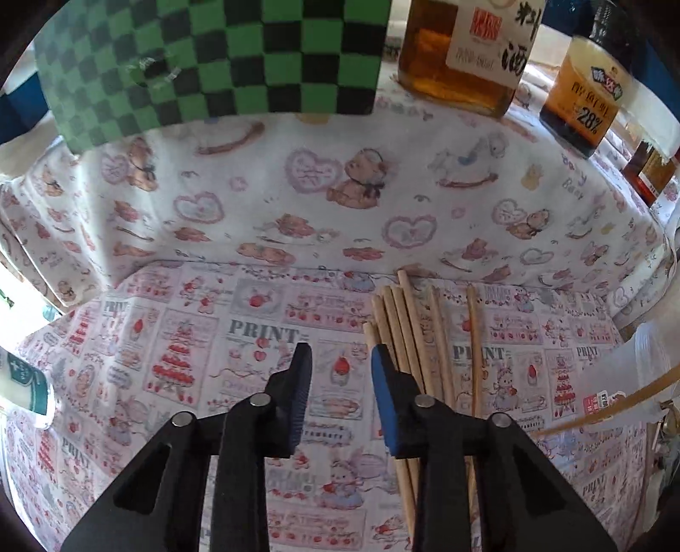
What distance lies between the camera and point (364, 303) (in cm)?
20.4

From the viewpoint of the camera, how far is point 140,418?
0.134m

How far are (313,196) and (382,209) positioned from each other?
0.040 meters

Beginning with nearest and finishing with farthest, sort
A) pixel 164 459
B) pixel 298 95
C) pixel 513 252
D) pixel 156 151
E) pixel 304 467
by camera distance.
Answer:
pixel 164 459, pixel 298 95, pixel 156 151, pixel 304 467, pixel 513 252

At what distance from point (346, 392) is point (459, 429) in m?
0.113

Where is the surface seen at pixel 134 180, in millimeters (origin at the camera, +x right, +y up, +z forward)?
(-128, 65, 117)

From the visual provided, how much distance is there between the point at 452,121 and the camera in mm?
100

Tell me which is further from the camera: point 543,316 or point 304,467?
point 543,316

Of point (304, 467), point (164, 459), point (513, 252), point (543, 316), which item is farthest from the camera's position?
point (543, 316)

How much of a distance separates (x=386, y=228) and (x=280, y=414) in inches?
4.86

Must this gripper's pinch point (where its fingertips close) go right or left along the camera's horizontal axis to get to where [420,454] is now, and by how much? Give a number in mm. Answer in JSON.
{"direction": "right", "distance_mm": 25}

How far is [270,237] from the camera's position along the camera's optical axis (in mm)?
170

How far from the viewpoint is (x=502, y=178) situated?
0.122 metres

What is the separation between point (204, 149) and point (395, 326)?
17.0 cm

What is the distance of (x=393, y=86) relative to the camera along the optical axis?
0.345 ft

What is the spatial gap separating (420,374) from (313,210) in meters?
0.131

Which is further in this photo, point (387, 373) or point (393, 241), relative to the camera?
point (393, 241)

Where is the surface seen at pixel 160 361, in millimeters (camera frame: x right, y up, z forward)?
(-138, -60, 162)

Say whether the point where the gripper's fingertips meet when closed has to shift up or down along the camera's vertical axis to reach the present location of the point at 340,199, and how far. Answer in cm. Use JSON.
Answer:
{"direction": "up", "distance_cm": 8.1}

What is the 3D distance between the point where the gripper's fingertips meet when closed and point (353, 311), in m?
0.071

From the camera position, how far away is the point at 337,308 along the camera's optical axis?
0.200m

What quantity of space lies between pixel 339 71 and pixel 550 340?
0.282 m

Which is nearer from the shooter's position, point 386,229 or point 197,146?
point 197,146

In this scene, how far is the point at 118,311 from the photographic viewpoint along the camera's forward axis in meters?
0.191

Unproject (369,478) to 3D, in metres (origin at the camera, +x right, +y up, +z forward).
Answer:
(0.020, -0.127, 0.134)

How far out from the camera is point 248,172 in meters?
0.122

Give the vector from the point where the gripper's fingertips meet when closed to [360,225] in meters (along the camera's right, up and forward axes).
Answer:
(0.014, 0.070, 0.025)
